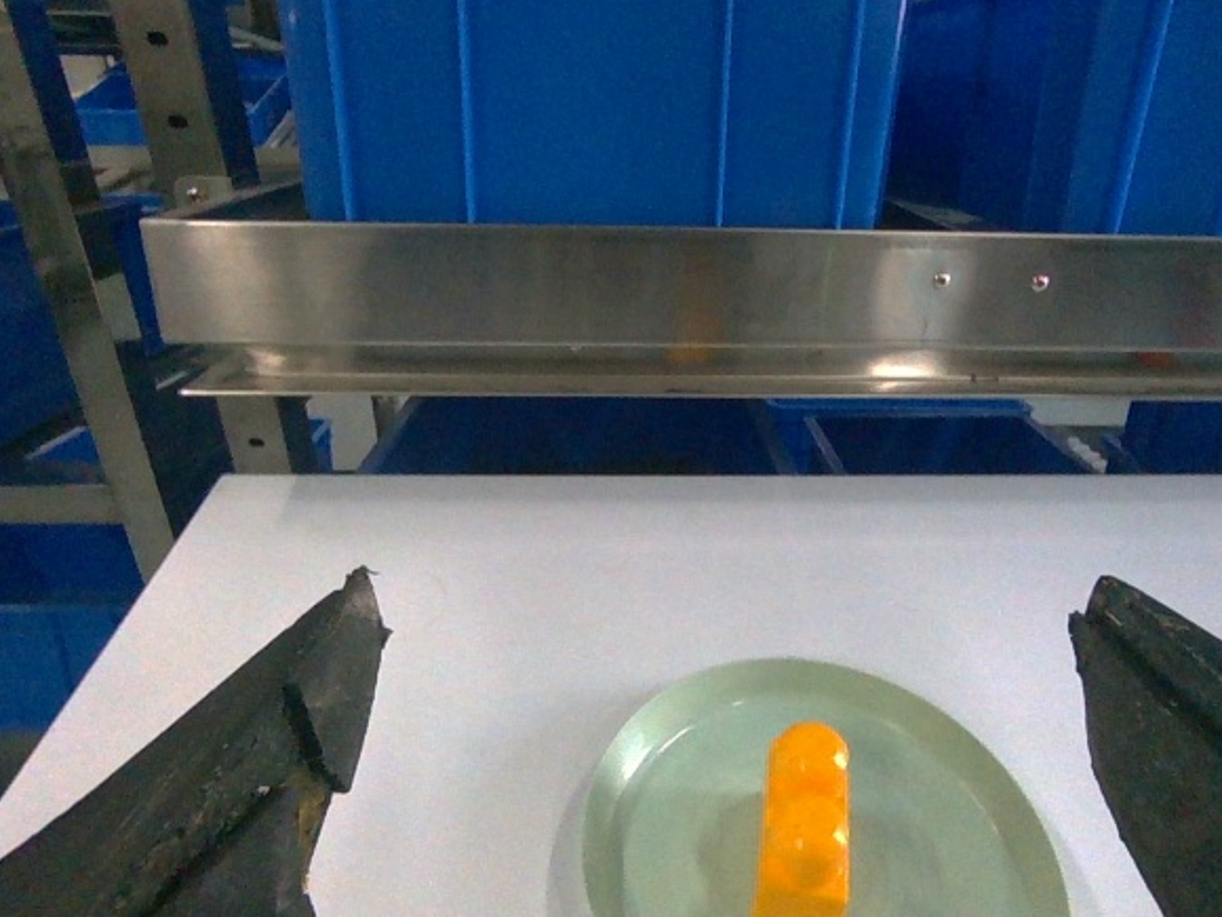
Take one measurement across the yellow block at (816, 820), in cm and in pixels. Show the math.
Actual span ≈ 3.0 cm
Endpoints: (764, 817), (848, 823)
Apparent span = √((848 - 764)² + (823 - 817)²) = 84 px
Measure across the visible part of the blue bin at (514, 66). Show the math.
Actual span ≈ 31.5 cm
Endpoints: (289, 66), (896, 66)
Apparent span = 896 - 289 = 607 px
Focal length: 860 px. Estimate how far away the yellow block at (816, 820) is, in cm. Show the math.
Distance from the camera = focal length × actual span / apparent span = 860 × 3.0 / 84 = 30.7 cm
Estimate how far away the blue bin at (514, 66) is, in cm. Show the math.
Distance from the camera = focal length × actual span / apparent span = 860 × 31.5 / 607 = 44.6 cm
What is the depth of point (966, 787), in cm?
36.4
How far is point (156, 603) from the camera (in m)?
0.461
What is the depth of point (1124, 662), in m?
0.093
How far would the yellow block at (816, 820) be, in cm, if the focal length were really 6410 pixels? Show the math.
Distance from the camera = focal length × actual span / apparent span = 6410 × 3.0 / 84 = 228.9 cm
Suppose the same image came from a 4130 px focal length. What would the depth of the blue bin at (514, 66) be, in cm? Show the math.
Distance from the camera = focal length × actual span / apparent span = 4130 × 31.5 / 607 = 214.3 cm
